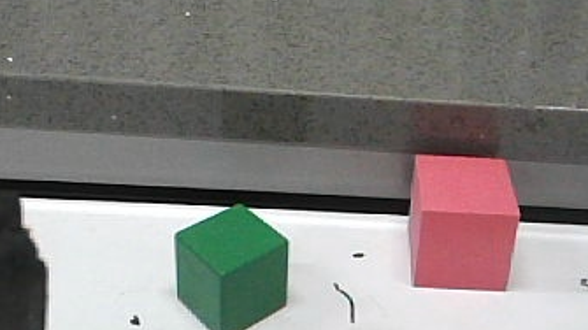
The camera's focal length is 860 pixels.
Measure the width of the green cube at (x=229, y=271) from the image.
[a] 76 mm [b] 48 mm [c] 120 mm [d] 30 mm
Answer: [a]
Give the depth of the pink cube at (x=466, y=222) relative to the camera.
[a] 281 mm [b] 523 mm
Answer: [b]
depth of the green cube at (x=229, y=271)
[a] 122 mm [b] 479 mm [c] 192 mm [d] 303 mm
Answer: [b]
